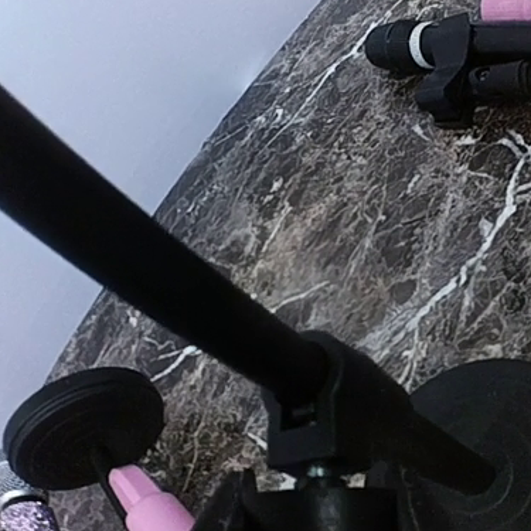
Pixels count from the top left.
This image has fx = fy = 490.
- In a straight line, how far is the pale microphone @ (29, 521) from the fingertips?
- 0.269 m
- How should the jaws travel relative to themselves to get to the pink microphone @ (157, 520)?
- 0.078 m to the left, 0.123 m down and 0.063 m forward
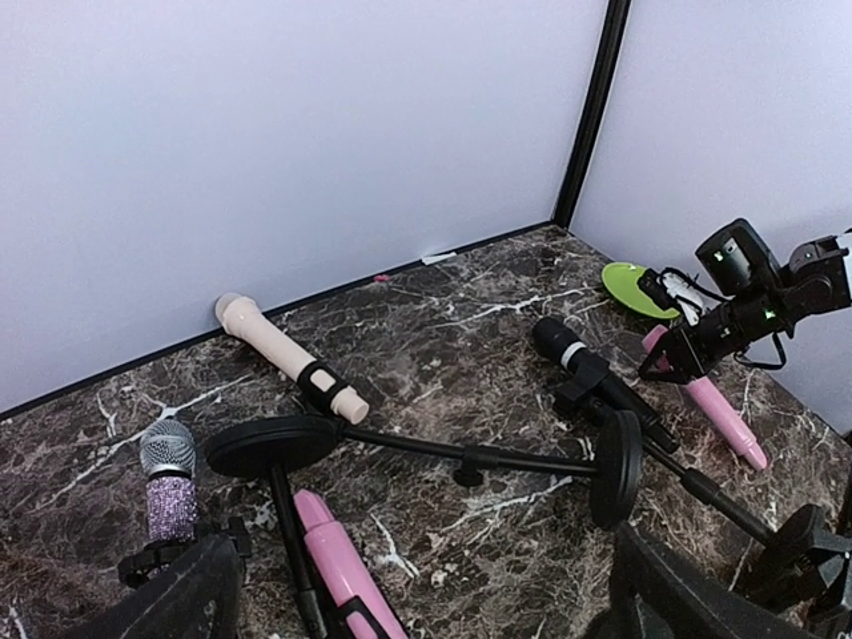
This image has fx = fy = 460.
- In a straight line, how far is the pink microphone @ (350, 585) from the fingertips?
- 0.234 m
